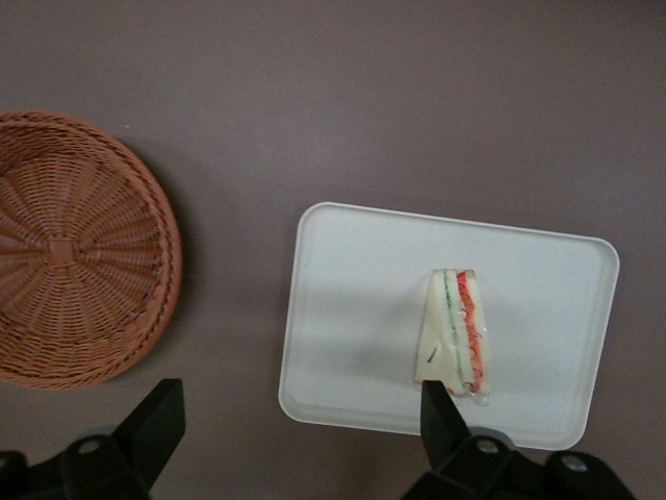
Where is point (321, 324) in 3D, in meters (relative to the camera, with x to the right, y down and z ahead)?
(-0.018, 0.082, 0.481)

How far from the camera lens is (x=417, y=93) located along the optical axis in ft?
1.49

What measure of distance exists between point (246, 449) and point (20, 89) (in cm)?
49.4

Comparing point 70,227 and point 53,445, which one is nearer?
point 70,227

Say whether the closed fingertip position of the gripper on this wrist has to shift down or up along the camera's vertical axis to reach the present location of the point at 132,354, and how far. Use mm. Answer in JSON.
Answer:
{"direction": "down", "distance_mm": 54}

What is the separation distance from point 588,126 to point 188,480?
2.104 feet

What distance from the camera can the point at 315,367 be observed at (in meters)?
0.49

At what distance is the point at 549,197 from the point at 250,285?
36.5 centimetres

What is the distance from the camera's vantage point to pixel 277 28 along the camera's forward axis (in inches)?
17.55

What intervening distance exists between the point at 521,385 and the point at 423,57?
0.41 meters

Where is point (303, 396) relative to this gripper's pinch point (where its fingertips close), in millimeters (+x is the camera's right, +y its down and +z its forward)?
(-27, 118, 326)

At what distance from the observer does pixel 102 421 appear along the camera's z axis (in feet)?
1.62

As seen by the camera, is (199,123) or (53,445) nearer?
(199,123)

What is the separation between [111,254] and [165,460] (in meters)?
0.39

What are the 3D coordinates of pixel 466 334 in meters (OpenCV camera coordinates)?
(0.147, 0.089, 0.452)

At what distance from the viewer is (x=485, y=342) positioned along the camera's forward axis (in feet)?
1.47

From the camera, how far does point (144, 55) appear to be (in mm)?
448

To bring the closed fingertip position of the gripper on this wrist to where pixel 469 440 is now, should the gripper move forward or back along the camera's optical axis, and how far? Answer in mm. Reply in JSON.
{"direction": "back", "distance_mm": 55}

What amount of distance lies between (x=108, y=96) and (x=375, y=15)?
31.2 centimetres

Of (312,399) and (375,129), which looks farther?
(312,399)

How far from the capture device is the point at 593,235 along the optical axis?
0.47 meters

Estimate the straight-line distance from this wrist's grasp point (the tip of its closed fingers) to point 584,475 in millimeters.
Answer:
100

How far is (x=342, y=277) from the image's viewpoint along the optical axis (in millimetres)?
475

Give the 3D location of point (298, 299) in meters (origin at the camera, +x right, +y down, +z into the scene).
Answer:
(-0.044, 0.052, 0.477)

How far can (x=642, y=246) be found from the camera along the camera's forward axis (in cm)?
47.4
